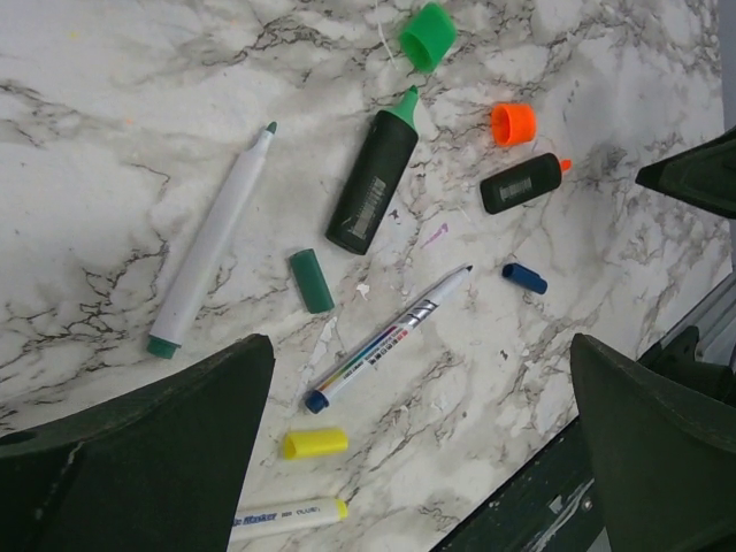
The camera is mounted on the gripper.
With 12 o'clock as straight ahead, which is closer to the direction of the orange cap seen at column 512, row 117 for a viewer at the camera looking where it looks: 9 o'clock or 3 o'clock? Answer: 3 o'clock
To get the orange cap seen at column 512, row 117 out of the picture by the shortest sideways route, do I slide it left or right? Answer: right
